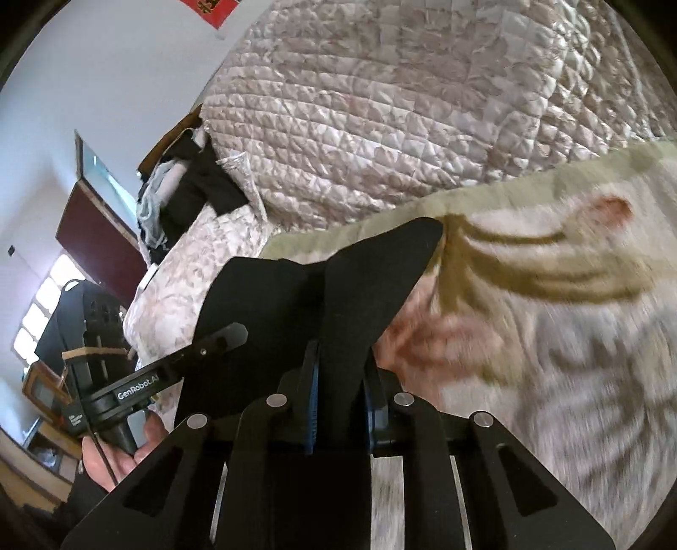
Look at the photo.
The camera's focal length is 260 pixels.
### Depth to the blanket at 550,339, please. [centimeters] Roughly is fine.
14 cm

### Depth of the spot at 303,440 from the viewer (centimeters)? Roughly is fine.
6 cm

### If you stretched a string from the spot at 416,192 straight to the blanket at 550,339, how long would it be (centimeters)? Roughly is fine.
31 cm

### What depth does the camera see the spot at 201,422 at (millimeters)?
63 mm

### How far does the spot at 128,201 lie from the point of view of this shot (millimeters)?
1692 mm

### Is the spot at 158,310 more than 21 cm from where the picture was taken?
yep

